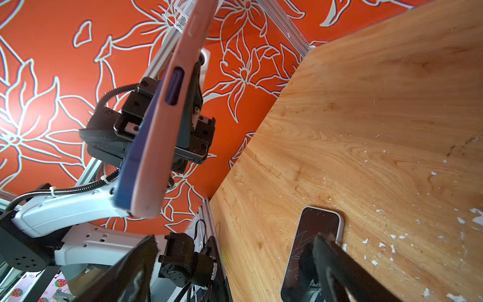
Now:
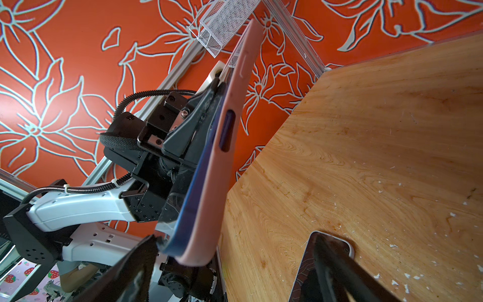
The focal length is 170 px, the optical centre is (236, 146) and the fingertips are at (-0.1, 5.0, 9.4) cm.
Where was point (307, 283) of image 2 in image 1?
[301, 256]
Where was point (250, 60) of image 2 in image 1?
[202, 21]
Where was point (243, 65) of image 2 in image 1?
[191, 25]
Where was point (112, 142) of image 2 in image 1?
[91, 136]
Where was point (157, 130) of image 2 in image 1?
[133, 117]
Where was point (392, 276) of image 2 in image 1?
[380, 239]
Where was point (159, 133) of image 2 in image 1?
[135, 119]
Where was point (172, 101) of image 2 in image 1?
[145, 86]
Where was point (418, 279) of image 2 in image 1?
[403, 238]
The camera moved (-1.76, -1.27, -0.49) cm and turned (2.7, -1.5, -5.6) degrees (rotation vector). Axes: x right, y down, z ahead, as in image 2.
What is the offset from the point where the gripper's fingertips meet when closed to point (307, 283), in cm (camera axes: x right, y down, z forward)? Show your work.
In image 1: (301, 256)
Lens distortion: small, but non-square pixels can throw off triangulation
Depth by eye ≈ 27.4 cm
Right of the camera ≈ 11.5 cm
Down from the camera ≈ 20.8 cm
From the fingertips = (right, down, depth) - fingertips = (11.5, 20.8, 27.4) - (-0.1, 5.0, 9.4) = (11.6, 15.8, 18.0) cm
Is that point where the fingertips would close? no
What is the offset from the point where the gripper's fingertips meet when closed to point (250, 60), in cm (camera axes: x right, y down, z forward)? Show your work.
In image 1: (202, 21)
Lens distortion: small
Without the rotation = (202, 21) rotated by (-2.7, 1.5, 5.6) degrees = (219, 31)
Disparity in x = 219 - 250 = -31 px
Pixels from centre = 219 - 236 = -17 px
Depth = (focal length × move right - pixels from centre × move ahead) / disparity = (170 × (-1.76) - (-17) × (-0.49)) / (-31) = (-299.2 - 8.33) / (-31) = -307.53 / (-31) = 9.9 cm
Right of the camera ≈ 0.9 cm
Down from the camera ≈ -4.7 cm
From the fingertips = (right, down, depth) - fingertips = (0.9, -4.7, 9.9) - (-0.1, 5.0, 9.4) = (1.0, -9.7, 0.5) cm
Is that point where the fingertips would close? no
